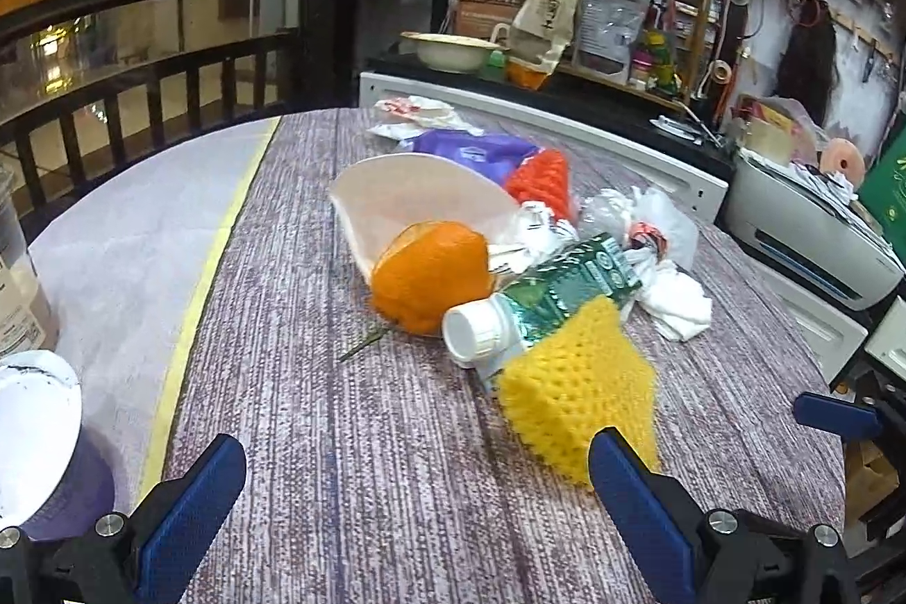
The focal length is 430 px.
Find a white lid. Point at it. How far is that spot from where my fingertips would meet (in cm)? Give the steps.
Where the fingertips would meet: pixel (417, 424), depth ≈ 13.1 cm
White lid: pixel (476, 328), depth ≈ 19.5 cm
Ahead = object depth - fingertip depth = 19.5 - 13.1 = 6.4 cm
Right of the fingertips ≈ 2.7 cm
Down from the fingertips ≈ -2.8 cm
Total distance = √(ahead² + right² + down²) = √(6.4² + 2.7² + (-2.8)²) = 7.5 cm
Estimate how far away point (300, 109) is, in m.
1.389
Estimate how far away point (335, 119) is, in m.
0.562
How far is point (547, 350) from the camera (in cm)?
16.6
